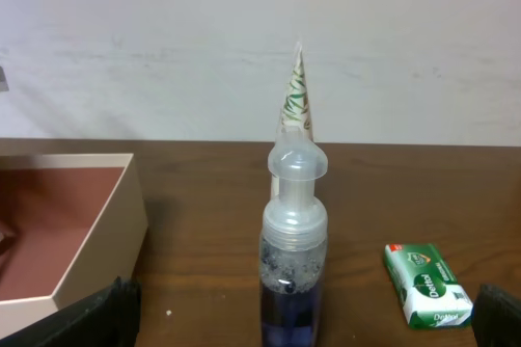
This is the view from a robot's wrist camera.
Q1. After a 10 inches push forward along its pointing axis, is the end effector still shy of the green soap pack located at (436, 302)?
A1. nope

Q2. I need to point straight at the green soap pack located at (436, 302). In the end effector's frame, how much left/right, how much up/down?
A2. 11 centimetres to the right / 14 centimetres down

